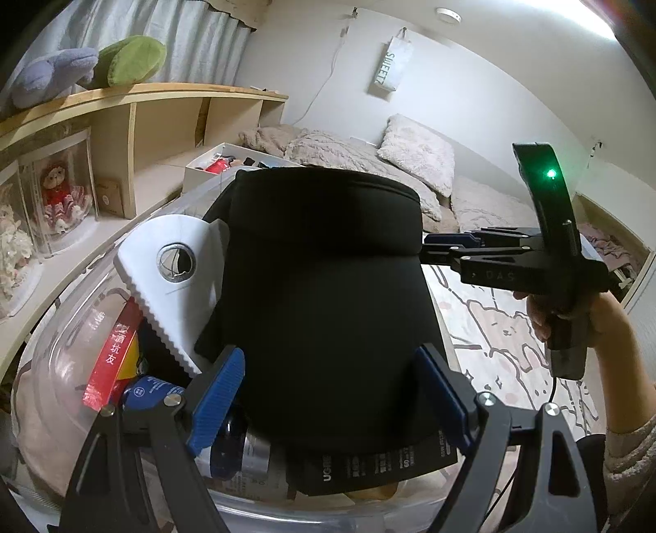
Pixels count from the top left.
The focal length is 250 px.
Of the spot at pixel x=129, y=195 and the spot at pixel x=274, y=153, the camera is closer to the spot at pixel x=129, y=195.
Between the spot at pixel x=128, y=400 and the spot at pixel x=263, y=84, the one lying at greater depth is the spot at pixel x=263, y=84.
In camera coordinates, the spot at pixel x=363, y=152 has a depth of 96 cm.
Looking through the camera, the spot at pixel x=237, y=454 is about 10 cm away.
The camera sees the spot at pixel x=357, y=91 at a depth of 101 cm.
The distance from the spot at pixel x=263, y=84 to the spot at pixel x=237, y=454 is 150 cm.
